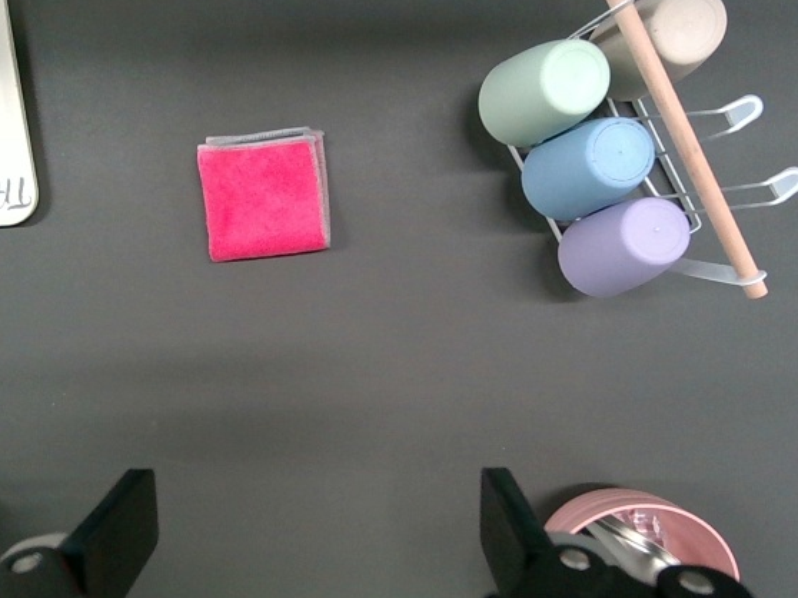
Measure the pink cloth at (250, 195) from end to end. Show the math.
Physical size ≈ 12.1 cm
Endpoints: (205, 201), (327, 187)
Apparent size = sqrt((327 - 205)^2 + (201 - 187)^2) = 123 px
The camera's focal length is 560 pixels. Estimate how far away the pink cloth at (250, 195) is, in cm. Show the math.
Depth = focal length * physical size / apparent size = 560 * 12.1 / 123 = 55.1 cm
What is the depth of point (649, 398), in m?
0.587
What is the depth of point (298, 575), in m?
0.624
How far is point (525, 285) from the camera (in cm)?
56.9
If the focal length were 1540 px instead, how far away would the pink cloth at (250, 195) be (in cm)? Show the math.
Depth = focal length * physical size / apparent size = 1540 * 12.1 / 123 = 151.5 cm
